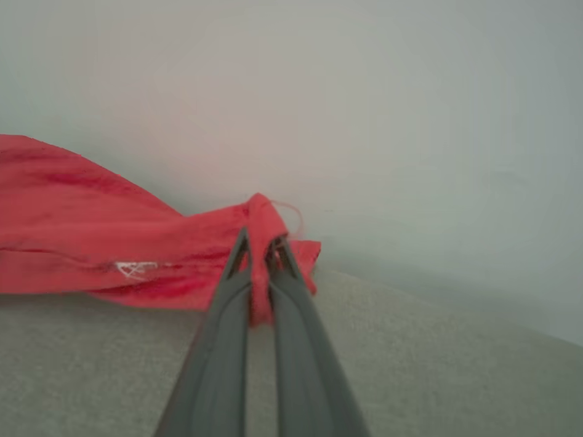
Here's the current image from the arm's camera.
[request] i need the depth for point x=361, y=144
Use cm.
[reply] 33.3 cm.
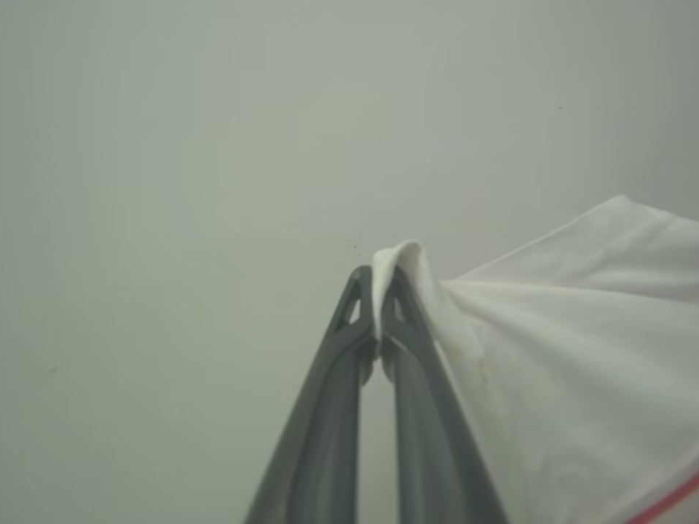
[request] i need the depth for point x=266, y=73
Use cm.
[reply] 37.7 cm.
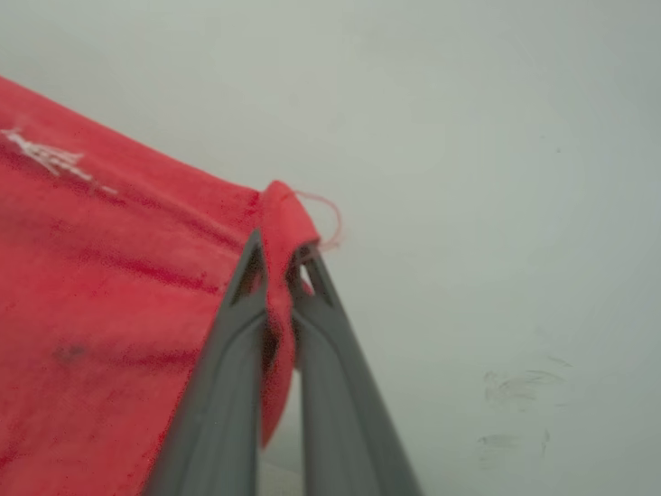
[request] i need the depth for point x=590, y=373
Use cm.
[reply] 44.8 cm.
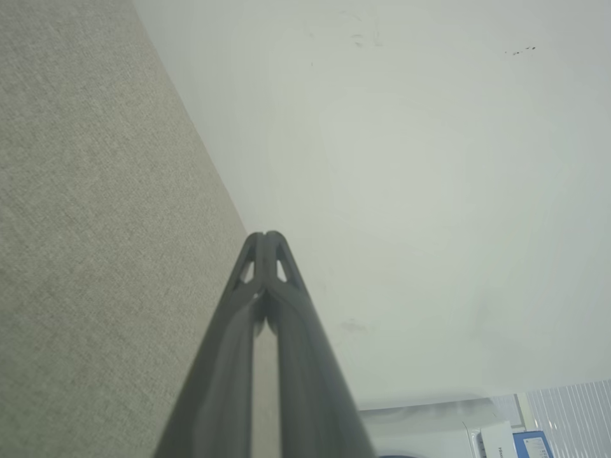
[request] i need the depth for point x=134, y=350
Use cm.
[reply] 18.6 cm.
